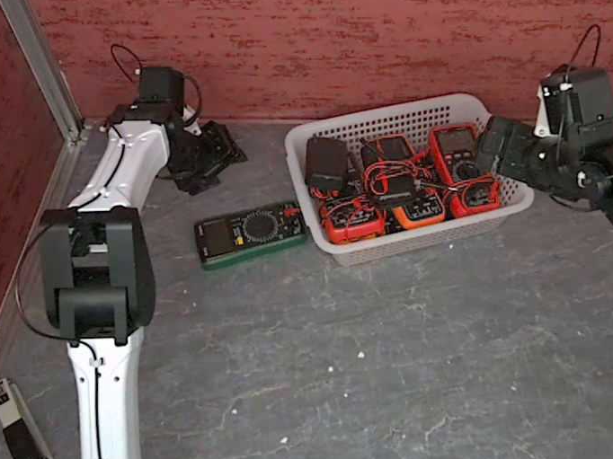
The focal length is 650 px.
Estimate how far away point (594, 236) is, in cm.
108.0
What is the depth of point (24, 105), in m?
1.116
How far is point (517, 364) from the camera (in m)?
0.935
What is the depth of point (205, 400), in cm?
89.6
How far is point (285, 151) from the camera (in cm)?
105.4
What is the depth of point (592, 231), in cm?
109.2
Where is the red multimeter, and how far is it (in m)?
(349, 217), 0.981 m
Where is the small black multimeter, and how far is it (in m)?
(390, 167), 0.969 m
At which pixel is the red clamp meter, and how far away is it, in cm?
(473, 186), 101.5 cm
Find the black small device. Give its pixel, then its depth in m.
(324, 162), 1.061 m
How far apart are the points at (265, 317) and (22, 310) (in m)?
0.379
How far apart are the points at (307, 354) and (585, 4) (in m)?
0.713
